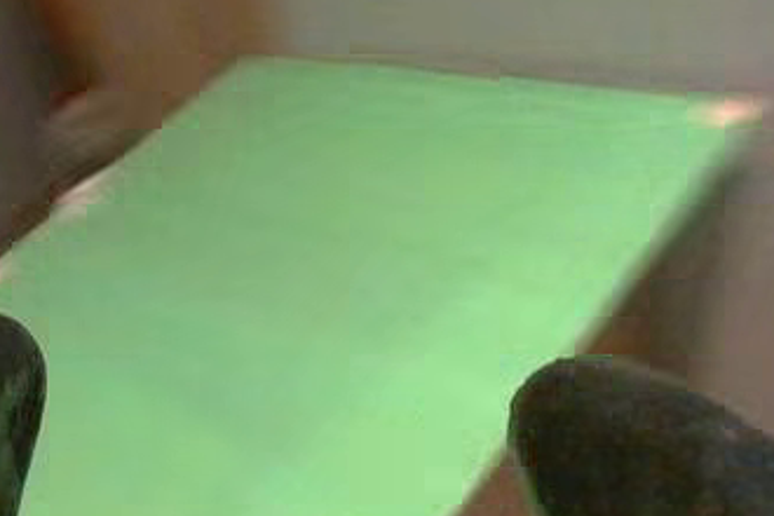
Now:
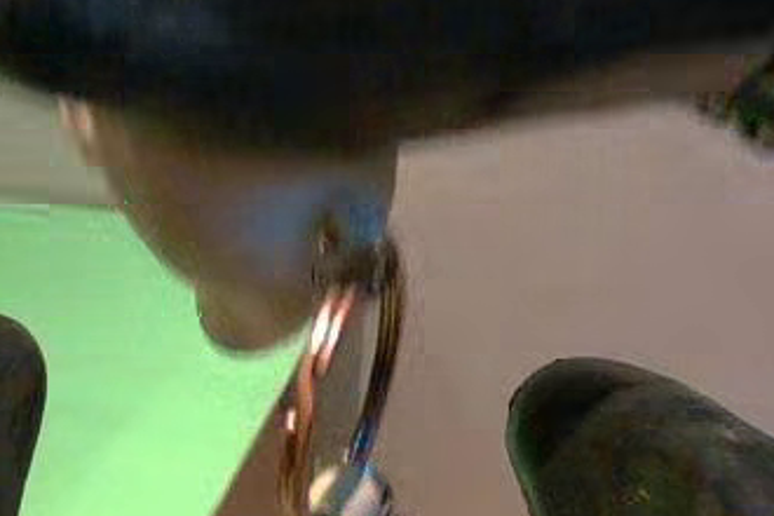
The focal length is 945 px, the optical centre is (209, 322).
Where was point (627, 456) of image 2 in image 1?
on the gripper
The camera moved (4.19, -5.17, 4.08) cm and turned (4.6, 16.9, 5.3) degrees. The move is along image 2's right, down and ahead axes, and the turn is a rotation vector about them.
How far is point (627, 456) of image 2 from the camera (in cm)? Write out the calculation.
In image 1: it moves with the camera, so can't triangulate
Depth ≈ 8.2 cm
